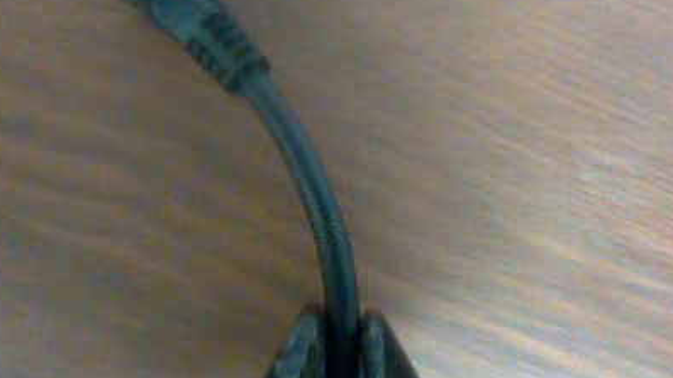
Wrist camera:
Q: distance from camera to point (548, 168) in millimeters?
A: ~123 mm
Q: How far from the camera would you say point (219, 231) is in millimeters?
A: ~119 mm
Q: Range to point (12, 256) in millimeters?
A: ~117 mm
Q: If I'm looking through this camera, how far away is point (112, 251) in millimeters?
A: ~118 mm
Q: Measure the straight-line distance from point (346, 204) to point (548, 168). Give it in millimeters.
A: ~46 mm
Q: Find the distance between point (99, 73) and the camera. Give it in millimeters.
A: ~119 mm
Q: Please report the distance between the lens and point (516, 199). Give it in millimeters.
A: ~122 mm
